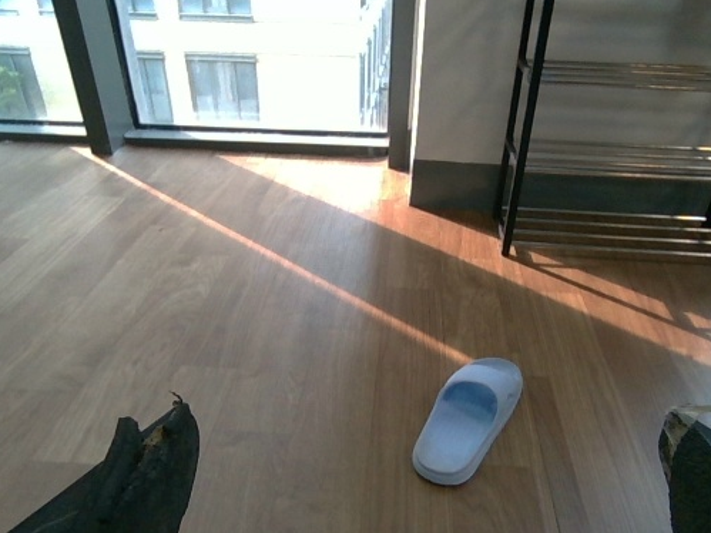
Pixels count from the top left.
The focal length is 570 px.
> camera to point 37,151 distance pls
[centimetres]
169.5 centimetres.
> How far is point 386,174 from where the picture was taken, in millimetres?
1532 millimetres.
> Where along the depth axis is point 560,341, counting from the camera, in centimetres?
91.5 centimetres.
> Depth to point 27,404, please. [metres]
0.798 metres.
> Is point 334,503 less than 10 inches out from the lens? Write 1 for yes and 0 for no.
0
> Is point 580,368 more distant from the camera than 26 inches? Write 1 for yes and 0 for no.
1
